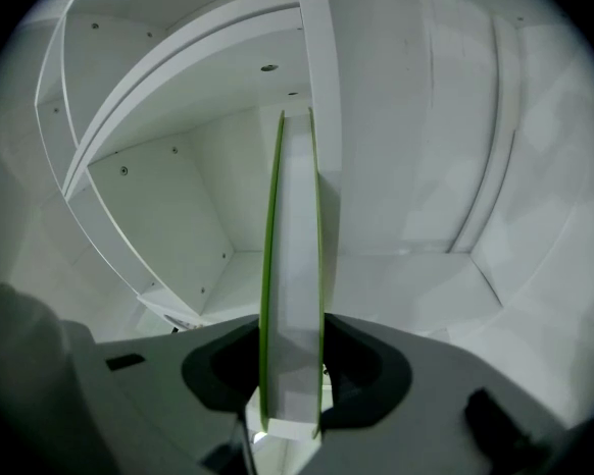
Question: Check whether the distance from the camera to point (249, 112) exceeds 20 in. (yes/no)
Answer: No

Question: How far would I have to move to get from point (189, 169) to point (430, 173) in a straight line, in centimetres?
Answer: About 57.5 cm, straight-line.

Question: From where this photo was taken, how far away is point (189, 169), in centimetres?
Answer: Around 31.2 cm.

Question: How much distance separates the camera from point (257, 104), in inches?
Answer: Roughly 8.7 in.

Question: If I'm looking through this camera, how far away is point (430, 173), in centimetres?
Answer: The camera is 28.1 cm from point (430, 173).

